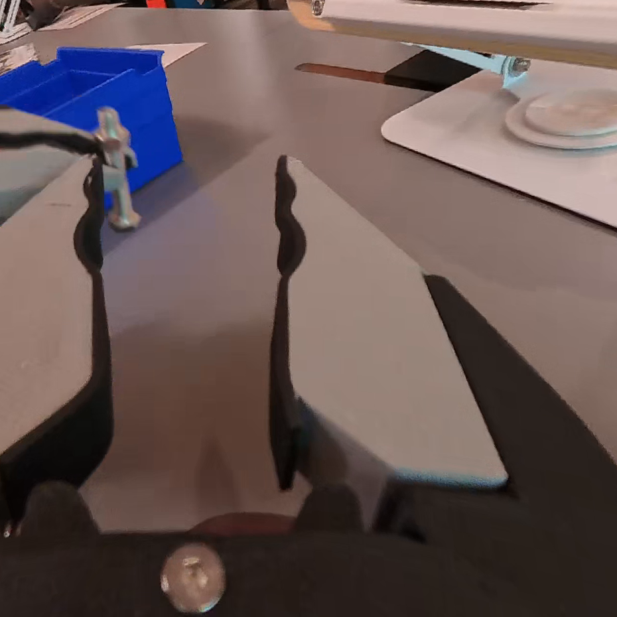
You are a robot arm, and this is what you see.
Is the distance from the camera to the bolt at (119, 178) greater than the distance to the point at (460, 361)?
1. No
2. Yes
2
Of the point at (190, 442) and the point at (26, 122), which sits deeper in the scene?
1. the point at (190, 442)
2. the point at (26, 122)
1
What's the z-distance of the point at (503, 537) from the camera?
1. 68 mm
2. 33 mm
1
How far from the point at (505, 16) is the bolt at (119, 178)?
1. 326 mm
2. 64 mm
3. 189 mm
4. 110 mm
3
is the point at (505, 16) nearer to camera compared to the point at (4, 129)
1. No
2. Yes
1
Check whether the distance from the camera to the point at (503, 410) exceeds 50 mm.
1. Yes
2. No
1
